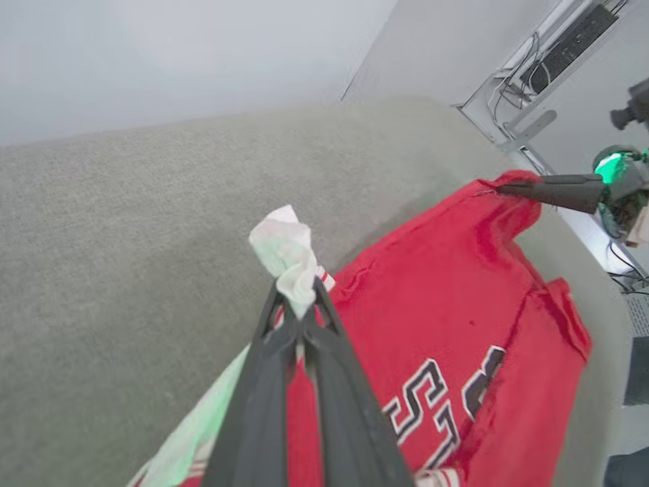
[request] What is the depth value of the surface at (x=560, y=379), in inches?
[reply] 12.7
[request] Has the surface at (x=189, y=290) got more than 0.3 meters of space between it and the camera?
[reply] Nope.
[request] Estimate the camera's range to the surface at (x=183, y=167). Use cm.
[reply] 26.6
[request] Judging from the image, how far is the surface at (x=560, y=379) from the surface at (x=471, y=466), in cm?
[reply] 15.3
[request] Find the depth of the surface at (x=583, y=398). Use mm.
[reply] 337
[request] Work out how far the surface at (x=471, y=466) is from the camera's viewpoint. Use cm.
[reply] 23.1
